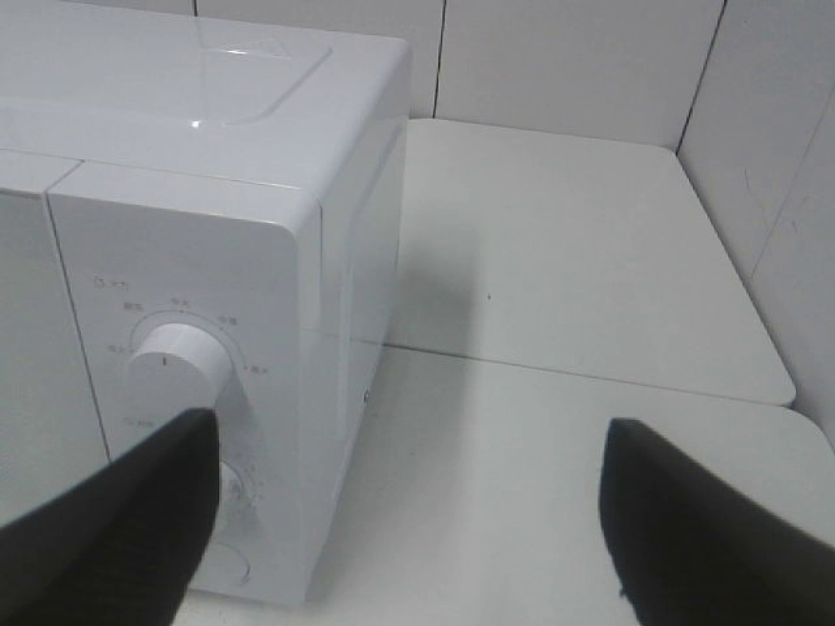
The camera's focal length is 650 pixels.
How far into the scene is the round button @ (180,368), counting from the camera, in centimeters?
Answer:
About 24.4 centimeters.
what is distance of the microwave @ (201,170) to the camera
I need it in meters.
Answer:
About 0.250 meters.
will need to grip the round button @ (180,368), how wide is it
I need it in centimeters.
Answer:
About 3.5 centimeters.
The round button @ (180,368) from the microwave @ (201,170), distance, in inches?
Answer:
About 3.0 inches.
